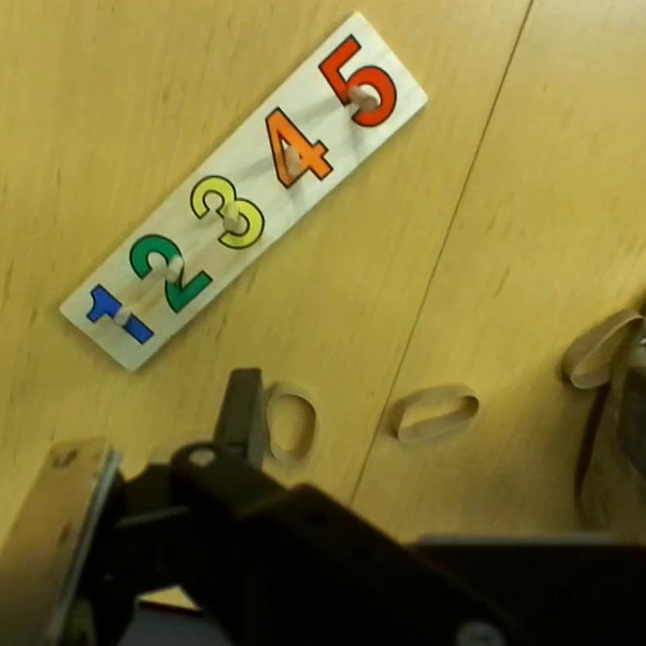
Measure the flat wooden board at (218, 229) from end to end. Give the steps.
Actual size ≈ 21.4 cm
Endpoints: (100, 348), (393, 54)
Size in the image = √((393 - 100)² + (348 - 54)²) = 415 px
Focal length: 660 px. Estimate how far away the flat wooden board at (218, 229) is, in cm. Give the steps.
Depth = focal length × actual size / size in the image = 660 × 21.4 / 415 = 34.0 cm
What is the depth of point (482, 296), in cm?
36.7
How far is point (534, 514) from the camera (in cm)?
42.5
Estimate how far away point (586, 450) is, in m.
0.408
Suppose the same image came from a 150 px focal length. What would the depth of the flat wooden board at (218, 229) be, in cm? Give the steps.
Depth = focal length × actual size / size in the image = 150 × 21.4 / 415 = 7.7 cm
